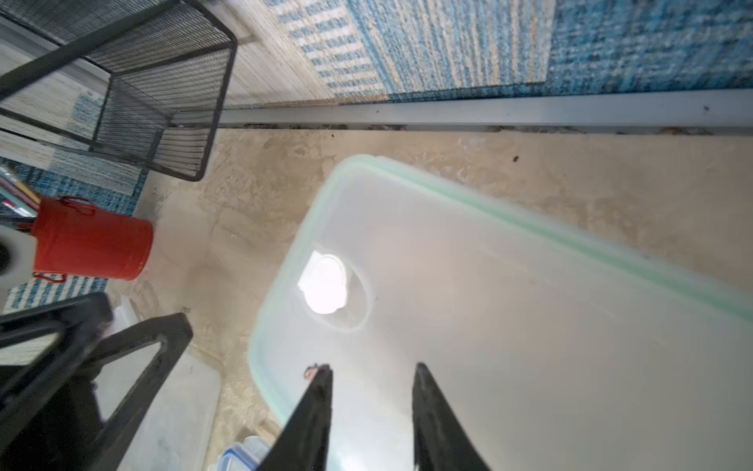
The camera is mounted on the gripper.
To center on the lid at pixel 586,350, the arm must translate right.
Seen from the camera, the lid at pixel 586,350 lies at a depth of 0.143 m.
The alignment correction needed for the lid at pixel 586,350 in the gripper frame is 0.115 m right and 0.029 m down.
